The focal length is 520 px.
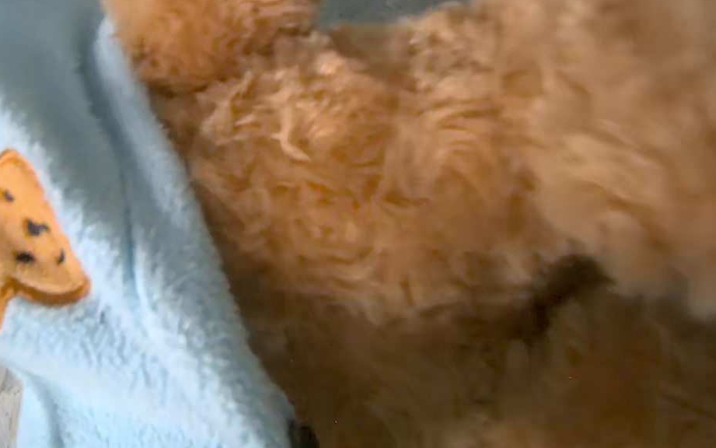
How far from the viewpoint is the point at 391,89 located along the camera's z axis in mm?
99

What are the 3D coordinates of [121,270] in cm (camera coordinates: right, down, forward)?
(-4.4, 0.8, 9.3)

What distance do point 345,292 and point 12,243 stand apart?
0.069 meters

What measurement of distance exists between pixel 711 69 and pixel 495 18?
33 mm

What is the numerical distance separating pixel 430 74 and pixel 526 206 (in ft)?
0.090

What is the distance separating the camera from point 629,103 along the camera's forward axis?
0.078 m

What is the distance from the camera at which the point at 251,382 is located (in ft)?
0.286

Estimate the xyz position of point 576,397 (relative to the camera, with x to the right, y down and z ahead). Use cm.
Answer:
(3.9, 2.9, 10.9)

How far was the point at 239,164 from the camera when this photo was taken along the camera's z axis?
10.5cm

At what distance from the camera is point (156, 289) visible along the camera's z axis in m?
0.090

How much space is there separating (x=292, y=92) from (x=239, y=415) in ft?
0.183

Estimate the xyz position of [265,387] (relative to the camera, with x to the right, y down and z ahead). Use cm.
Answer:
(-1.6, 2.5, 8.8)

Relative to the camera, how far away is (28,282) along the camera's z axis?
0.331 ft

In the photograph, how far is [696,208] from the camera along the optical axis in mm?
78

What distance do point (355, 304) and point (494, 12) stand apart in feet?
0.187

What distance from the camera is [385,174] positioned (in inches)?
3.96

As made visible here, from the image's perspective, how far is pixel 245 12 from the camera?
0.105 m

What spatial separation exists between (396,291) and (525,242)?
2.5cm

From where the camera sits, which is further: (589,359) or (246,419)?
(589,359)
